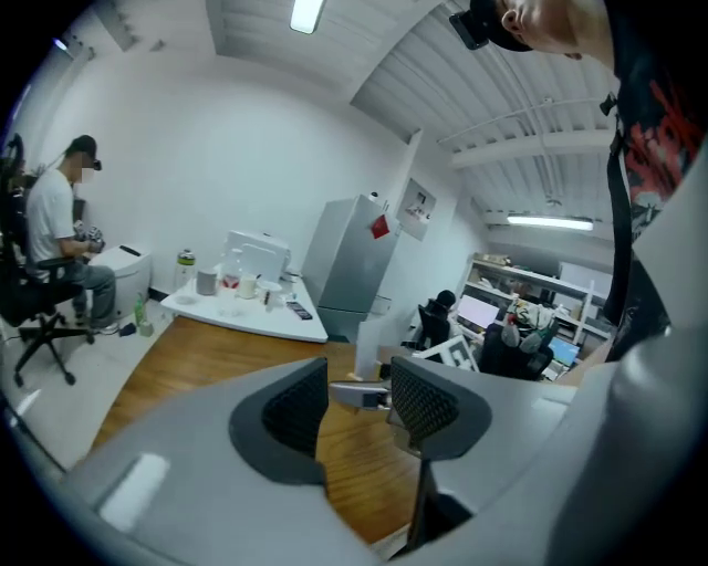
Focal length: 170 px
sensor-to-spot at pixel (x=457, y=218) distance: 8 feet
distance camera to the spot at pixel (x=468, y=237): 8 feet
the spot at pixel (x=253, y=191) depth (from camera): 4 feet
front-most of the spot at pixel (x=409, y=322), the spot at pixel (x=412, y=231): The spot at pixel (x=412, y=231)
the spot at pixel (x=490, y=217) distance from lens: 9 feet
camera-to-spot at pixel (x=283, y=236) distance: 5 feet
